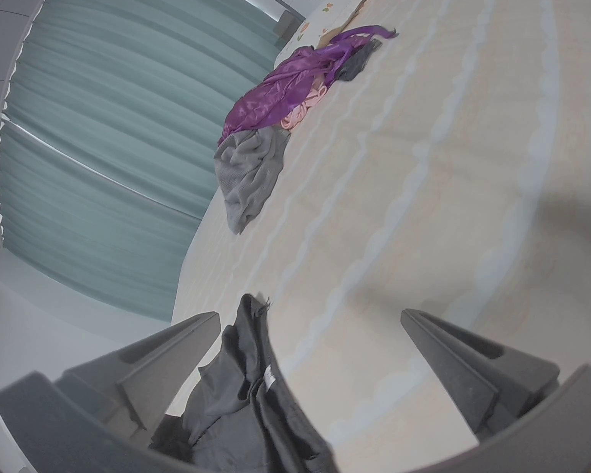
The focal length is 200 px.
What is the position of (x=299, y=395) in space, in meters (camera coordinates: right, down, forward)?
(0.002, 0.139, 0.151)

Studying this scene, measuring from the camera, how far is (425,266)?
107 mm

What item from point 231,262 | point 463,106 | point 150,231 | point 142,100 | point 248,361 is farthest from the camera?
point 150,231

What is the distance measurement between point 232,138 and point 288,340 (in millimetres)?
371

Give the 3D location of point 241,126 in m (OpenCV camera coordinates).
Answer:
(-0.116, -0.228, 0.375)

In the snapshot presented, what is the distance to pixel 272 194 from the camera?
0.350 metres

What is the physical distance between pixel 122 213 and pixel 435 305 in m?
2.076

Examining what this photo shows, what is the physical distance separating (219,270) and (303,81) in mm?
469

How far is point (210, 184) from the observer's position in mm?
1537

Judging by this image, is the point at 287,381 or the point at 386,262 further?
the point at 287,381

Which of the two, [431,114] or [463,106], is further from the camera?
[431,114]

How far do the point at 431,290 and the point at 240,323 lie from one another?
22.7 centimetres

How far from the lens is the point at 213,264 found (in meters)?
0.542

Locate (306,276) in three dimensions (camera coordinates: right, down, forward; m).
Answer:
(0.011, 0.040, 0.198)

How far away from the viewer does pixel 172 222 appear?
63.11 inches

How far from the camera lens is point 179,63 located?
38.11 inches

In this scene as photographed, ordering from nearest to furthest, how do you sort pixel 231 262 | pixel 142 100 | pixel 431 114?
1. pixel 431 114
2. pixel 231 262
3. pixel 142 100

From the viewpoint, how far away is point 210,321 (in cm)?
8.7

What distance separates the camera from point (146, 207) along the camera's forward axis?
146.3cm

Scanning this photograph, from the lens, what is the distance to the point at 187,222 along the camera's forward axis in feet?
5.398

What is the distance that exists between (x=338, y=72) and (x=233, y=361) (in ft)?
1.590

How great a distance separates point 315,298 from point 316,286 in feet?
0.035
